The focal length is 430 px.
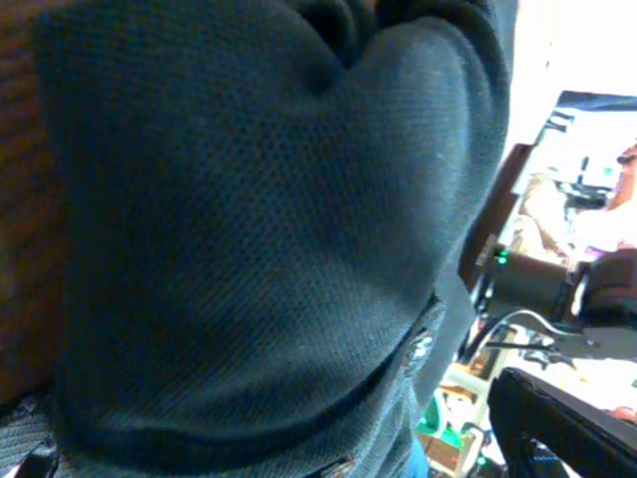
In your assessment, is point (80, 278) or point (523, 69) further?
point (523, 69)

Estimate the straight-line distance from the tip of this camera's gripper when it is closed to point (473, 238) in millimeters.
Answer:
354

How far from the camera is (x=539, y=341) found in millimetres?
391

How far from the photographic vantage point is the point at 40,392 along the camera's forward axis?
0.077 m

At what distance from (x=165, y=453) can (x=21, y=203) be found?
5.0 centimetres

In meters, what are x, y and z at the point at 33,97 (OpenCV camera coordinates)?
(-0.048, -0.024, 0.069)

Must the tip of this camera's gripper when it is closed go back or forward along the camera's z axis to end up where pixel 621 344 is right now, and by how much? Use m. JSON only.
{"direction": "forward", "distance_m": 0.245}

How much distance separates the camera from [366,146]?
63 mm

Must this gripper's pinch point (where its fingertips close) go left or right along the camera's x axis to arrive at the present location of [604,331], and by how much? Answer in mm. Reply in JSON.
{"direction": "right", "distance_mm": 224}

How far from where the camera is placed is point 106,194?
5.5 cm

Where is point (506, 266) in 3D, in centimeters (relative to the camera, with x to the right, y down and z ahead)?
(16.4, 2.4, 39.0)

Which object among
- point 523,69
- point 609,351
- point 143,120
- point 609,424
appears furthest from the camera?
point 523,69

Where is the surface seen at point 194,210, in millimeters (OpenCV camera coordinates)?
(-16, -4, 54)

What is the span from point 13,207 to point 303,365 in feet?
0.187

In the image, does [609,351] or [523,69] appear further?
[523,69]

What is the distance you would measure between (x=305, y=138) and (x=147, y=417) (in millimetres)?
48

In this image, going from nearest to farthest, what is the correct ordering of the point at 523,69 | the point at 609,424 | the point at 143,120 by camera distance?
the point at 143,120
the point at 609,424
the point at 523,69

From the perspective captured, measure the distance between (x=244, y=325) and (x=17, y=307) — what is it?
48 millimetres

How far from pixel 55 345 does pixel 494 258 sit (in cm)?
37.1

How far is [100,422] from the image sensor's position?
6.5 cm

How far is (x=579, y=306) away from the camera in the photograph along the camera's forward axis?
36.0cm

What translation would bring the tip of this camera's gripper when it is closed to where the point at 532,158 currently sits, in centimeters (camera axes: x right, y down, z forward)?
(25.8, -12.8, 42.7)

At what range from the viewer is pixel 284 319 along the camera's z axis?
6.4 cm

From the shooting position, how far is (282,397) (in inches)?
2.74

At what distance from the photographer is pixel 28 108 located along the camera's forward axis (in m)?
0.069

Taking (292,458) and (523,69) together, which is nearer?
(292,458)
